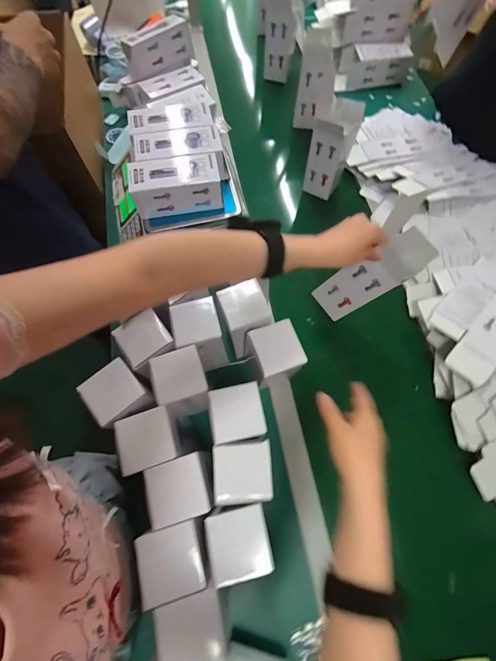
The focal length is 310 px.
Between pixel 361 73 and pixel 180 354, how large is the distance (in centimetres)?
99.9

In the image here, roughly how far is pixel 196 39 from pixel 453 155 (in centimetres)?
86.4

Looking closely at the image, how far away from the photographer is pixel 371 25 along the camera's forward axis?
2.860 feet

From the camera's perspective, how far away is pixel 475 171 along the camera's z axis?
2.394 feet

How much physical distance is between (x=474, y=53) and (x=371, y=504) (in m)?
1.13

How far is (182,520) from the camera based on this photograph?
0.38 m

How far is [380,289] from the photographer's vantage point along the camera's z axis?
476 mm

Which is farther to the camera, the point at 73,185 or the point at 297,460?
the point at 73,185

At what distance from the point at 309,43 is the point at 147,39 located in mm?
396

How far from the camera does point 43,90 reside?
0.55 meters

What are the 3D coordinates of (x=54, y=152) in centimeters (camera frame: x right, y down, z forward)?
(-42.7, -39.0, 68.2)

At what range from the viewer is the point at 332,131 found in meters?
0.62

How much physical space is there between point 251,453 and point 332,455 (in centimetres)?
13.1

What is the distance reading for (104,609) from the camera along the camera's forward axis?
0.22 meters

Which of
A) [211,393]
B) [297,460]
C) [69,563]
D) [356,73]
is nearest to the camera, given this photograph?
[69,563]

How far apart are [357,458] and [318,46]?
875 mm

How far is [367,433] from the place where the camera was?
31.2cm

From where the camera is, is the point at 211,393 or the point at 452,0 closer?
the point at 211,393

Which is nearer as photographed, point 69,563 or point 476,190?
point 69,563

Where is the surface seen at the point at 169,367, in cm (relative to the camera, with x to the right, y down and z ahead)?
(-11.5, 5.6, 44.8)

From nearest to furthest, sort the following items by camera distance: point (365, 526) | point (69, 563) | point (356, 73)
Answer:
1. point (69, 563)
2. point (365, 526)
3. point (356, 73)

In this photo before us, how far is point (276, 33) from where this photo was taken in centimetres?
83.2

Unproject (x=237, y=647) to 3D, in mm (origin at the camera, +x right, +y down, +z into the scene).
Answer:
(-14, 449, 431)
